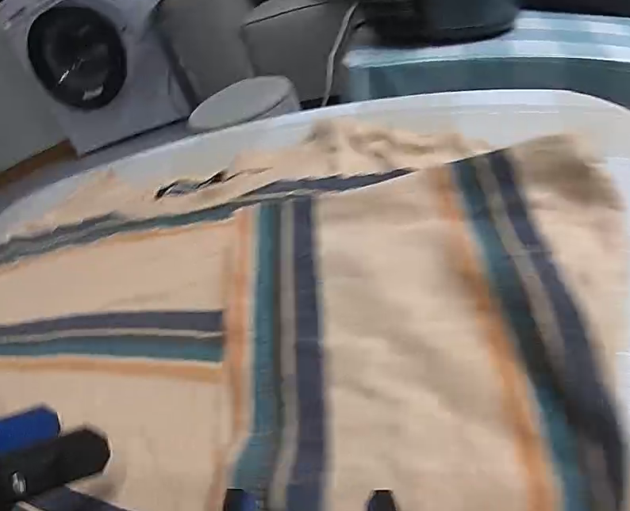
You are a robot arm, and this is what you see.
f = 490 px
**Find the depth of point (278,30).
a) 82cm
b) 148cm
c) 26cm
d) 46cm**
b

**Find the depth of the washing machine at (80,56).
a) 816cm
b) 187cm
c) 499cm
d) 306cm**
b

**Find the depth of point (103,234).
a) 36cm
b) 78cm
c) 169cm**
a

**Find the depth of point (328,429).
a) 18cm
b) 9cm**
a

**Find the depth of point (412,417).
a) 37cm
b) 18cm**
b

**Find the depth of point (451,291).
a) 22cm
b) 37cm**
a

**Could you estimate how far point (272,433) is from the camera?
a) 8cm
b) 19cm
c) 13cm**
b

**How far back from the lens is point (524,200)?
a) 23cm
b) 12cm
c) 46cm**
a

